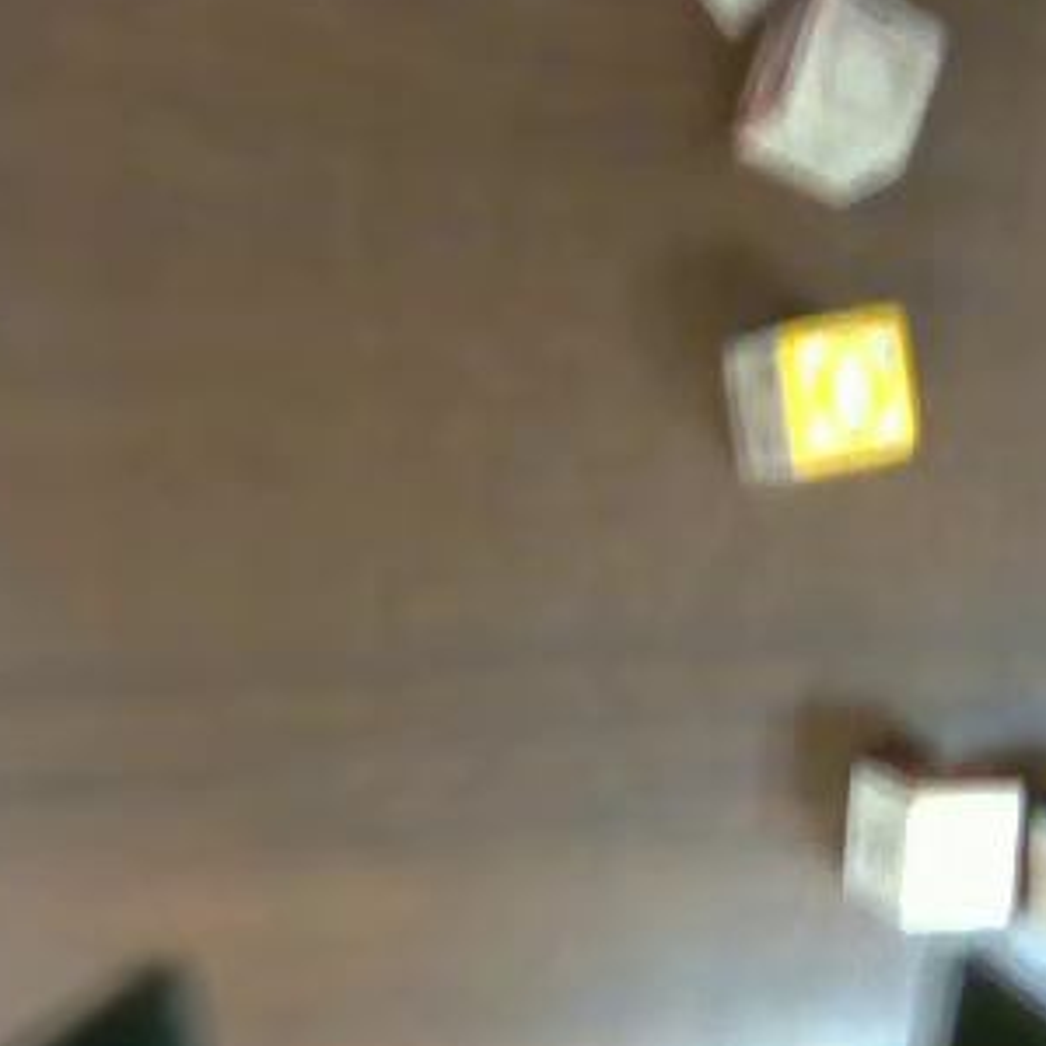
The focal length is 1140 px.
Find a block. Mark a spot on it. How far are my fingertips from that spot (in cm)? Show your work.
Where the fingertips would meet: at (562, 1013), depth ≈ 9.5 cm
Block: at (844, 68), depth ≈ 23.8 cm
Ahead = object depth - fingertip depth = 23.8 - 9.5 = 14.3 cm
Right of the fingertips ≈ 5.8 cm
Down from the fingertips ≈ -14.8 cm
Distance = √(ahead² + right² + down²) = √(14.3² + 5.8² + (-14.8)²) = 21.4 cm
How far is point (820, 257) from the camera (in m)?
0.273
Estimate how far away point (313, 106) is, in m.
0.240
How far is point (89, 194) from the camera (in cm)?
23.0
